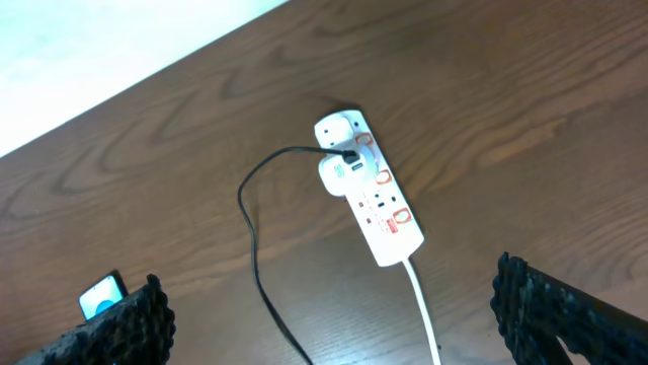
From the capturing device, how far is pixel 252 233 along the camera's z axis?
46.5cm

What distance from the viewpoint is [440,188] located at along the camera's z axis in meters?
0.427

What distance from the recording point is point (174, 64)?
0.533m

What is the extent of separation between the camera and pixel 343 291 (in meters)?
0.431

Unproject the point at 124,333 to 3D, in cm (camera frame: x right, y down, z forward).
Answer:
(-4.6, 3.6, 7.7)

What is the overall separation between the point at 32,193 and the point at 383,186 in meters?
0.585

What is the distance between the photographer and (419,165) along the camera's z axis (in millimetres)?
436

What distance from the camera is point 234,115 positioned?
1.633ft

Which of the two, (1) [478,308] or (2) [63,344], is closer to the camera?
(2) [63,344]

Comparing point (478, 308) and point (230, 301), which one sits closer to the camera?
point (478, 308)

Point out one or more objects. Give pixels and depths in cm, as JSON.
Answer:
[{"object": "socket", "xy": [370, 195], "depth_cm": 41.7}]

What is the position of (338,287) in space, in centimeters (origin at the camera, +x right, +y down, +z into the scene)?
(2.3, 14.0, 43.3)

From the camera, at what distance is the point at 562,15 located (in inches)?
16.60

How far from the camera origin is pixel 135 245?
0.501 metres

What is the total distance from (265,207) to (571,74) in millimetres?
437

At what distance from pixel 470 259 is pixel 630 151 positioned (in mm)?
229

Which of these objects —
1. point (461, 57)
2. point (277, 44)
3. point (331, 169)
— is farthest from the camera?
point (277, 44)

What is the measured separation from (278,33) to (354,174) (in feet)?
0.869
